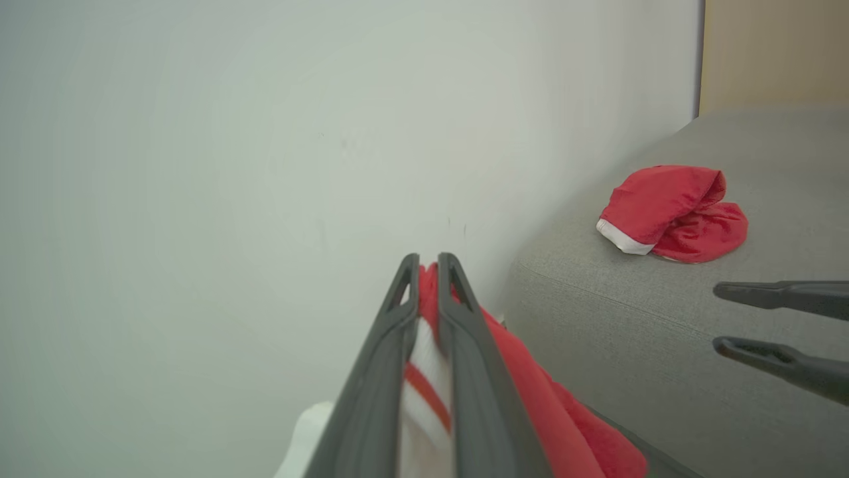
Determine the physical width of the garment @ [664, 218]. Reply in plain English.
I'd estimate 12.7 centimeters.

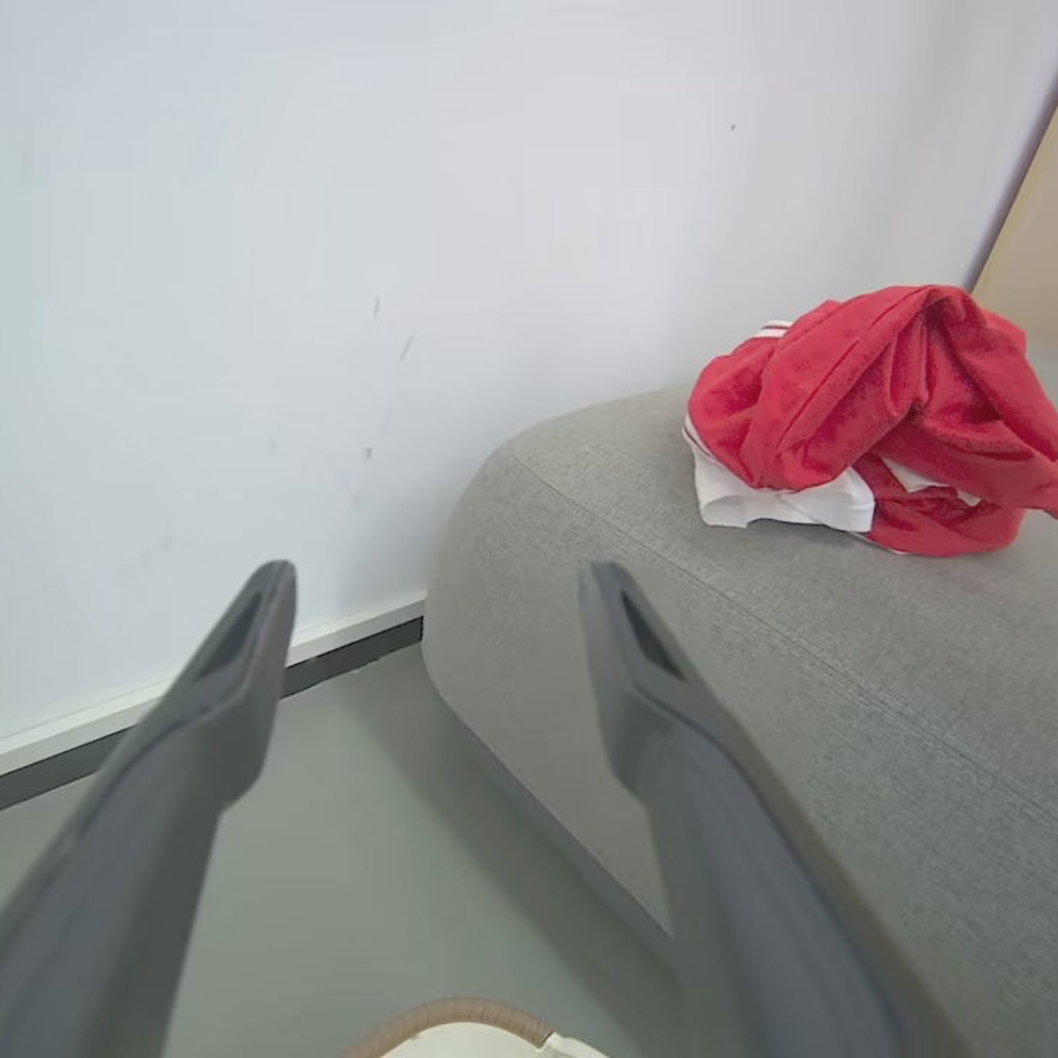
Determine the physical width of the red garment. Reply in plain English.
I'd estimate 15.3 centimeters.

